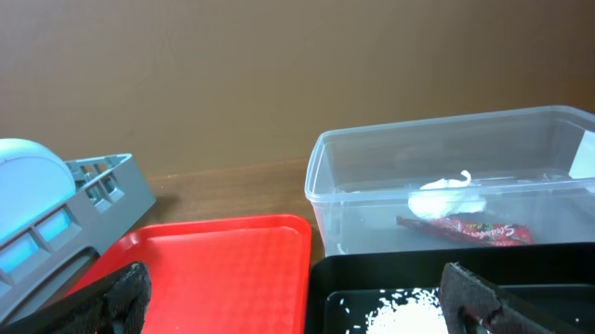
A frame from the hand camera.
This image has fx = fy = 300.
The side of the gripper that the black tray at x=373, y=277 is on is the right.
Ignoring sideways offset, the black tray at x=373, y=277 is ahead of the fingertips along the approach axis by 158 millimetres.
